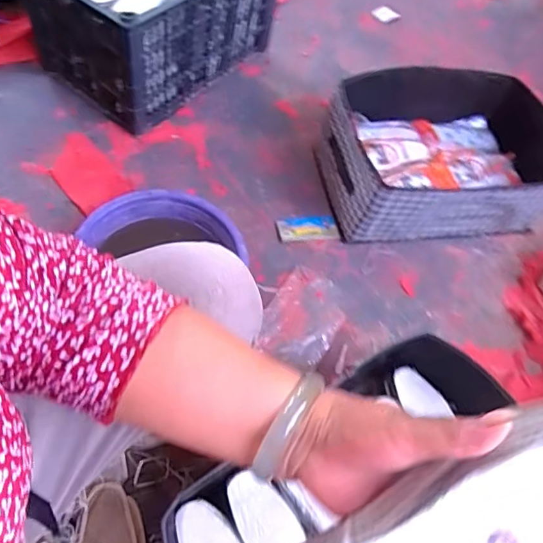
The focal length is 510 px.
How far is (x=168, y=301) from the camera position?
340mm

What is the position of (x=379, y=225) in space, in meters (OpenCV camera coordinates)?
(0.201, -0.089, 0.988)

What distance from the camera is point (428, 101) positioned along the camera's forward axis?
3.795ft

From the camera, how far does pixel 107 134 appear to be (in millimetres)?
1139

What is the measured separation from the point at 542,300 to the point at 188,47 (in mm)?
903

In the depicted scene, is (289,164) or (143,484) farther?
(289,164)

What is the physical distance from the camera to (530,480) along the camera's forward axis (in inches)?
10.51

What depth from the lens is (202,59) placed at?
1.171 meters

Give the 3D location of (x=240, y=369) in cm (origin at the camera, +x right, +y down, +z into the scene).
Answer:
(-2.0, 6.1, 32.1)

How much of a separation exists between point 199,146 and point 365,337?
1.784ft

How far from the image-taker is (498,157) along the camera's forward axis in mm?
1178

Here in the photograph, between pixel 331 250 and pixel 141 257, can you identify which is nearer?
pixel 141 257

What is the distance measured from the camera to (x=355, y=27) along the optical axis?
59.37 inches

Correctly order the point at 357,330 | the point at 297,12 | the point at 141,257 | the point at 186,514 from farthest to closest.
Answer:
1. the point at 297,12
2. the point at 357,330
3. the point at 186,514
4. the point at 141,257

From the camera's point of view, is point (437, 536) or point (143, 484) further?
point (143, 484)

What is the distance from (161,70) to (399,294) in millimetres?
682

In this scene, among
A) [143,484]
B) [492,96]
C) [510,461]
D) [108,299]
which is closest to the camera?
[510,461]

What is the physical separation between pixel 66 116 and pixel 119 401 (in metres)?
1.003

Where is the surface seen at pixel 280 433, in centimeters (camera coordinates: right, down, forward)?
(0.5, 9.9, 31.9)

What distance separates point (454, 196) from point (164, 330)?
757 mm

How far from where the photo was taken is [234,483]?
670mm

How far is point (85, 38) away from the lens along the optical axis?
101.1 cm

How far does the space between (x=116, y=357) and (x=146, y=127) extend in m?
0.927
